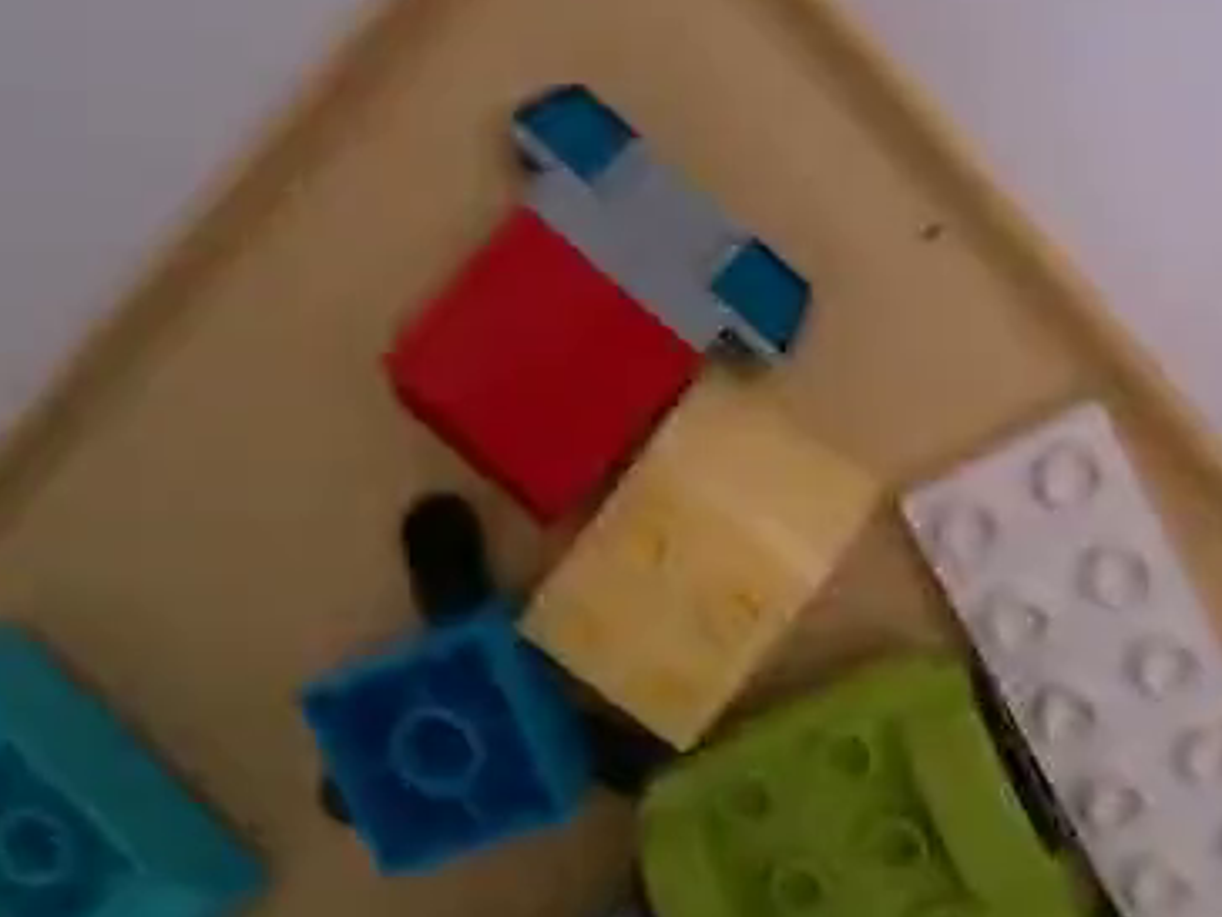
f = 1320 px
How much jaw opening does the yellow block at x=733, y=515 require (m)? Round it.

I'd say 0.03 m.

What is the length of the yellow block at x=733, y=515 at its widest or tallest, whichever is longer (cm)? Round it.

It's 5 cm long.

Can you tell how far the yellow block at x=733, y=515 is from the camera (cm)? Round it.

Maybe 19 cm.

